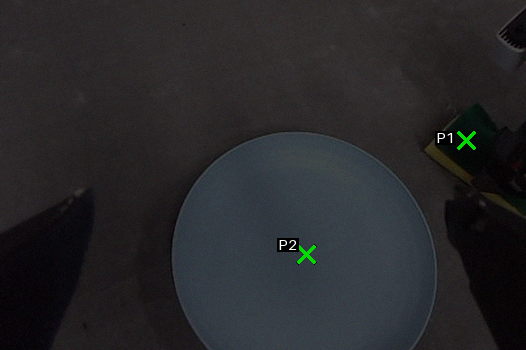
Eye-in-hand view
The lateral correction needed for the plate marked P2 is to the right.
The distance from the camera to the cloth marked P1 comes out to 46.8 cm.
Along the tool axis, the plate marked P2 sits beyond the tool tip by 23.7 cm.
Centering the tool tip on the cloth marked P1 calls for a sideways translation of 17.1 cm to the right.
